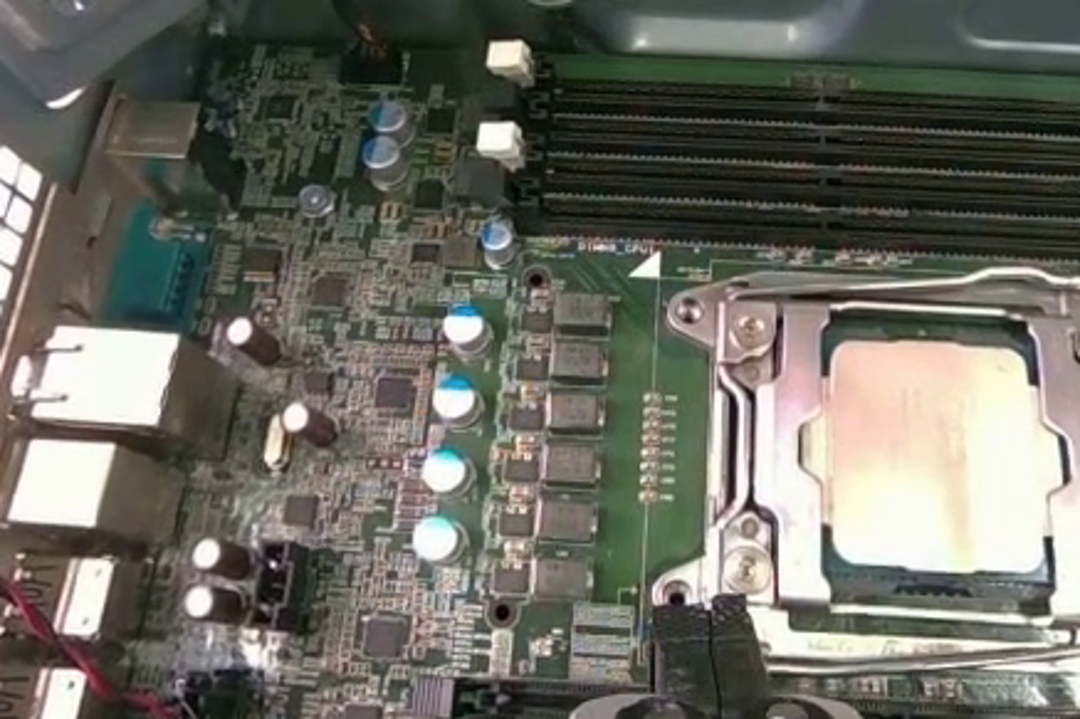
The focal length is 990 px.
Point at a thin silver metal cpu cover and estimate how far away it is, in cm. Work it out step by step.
Position in the image: (930, 470)
Edge pixels: (806, 455), (1058, 455)
Apparent size = 1058 − 806 = 252 px
Actual size ≈ 4.8 cm
Distance from the camera = focal length × actual size / apparent size = 990 × 4.8 / 252 = 18.9 cm
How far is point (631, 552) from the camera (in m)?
0.184
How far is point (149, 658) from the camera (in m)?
0.177
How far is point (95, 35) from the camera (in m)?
0.162
